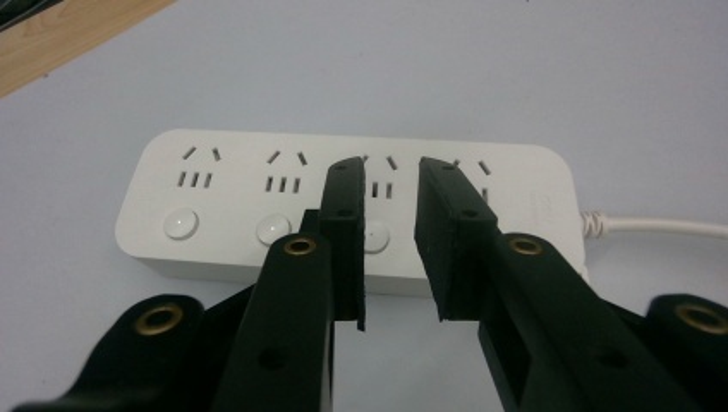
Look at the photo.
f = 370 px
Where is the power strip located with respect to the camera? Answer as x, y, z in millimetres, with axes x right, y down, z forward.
[-63, -9, 170]

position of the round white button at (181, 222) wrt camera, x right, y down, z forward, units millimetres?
[-79, 7, 161]

